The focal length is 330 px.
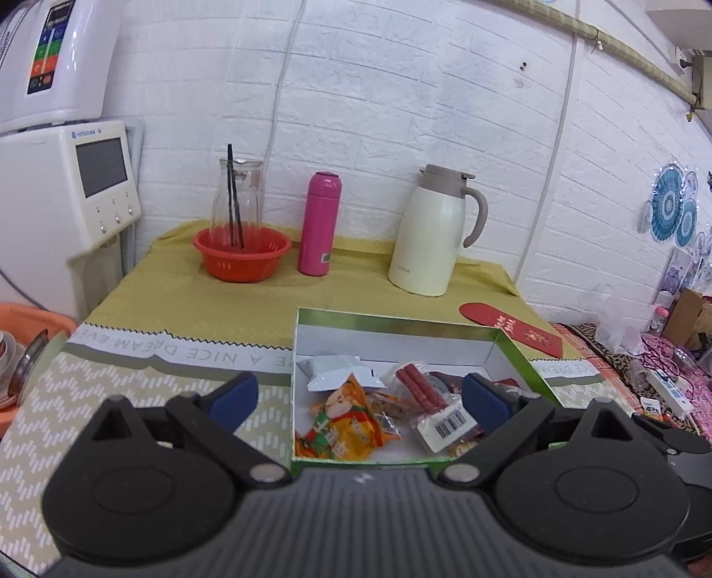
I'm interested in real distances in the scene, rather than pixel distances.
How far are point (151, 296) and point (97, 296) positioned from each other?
0.238 metres

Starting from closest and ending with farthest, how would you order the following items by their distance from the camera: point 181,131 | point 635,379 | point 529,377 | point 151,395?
point 151,395
point 529,377
point 181,131
point 635,379

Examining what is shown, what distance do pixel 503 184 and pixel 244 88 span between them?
609 millimetres

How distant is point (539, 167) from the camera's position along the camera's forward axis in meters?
0.701

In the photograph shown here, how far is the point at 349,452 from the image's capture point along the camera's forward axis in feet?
0.803

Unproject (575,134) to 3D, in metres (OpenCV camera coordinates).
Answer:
(0.545, -0.422, 0.666)

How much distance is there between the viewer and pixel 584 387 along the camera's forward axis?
1.470 ft

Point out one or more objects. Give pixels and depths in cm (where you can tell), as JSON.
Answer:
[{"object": "red basket", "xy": [242, 258], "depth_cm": 49.3}, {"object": "glass carafe", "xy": [236, 200]}, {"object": "green snack box", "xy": [514, 349], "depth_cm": 39.3}, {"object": "orange packet", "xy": [345, 423], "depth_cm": 25.8}, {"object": "cream thermos jug", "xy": [429, 231], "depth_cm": 61.4}, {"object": "barcode label", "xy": [447, 427], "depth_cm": 26.7}]

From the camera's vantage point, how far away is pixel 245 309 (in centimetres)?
46.7

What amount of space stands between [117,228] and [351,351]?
1.588 feet

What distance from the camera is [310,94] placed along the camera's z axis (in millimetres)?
556

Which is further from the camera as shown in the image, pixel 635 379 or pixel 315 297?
pixel 635 379

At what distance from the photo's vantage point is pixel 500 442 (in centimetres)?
7.0

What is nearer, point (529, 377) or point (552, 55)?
point (529, 377)

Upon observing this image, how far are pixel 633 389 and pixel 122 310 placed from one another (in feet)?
3.527

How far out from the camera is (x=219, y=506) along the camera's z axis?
1.80 inches

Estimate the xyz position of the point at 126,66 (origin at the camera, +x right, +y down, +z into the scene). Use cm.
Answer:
(-50.7, -48.3, 42.7)

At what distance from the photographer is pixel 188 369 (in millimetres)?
327
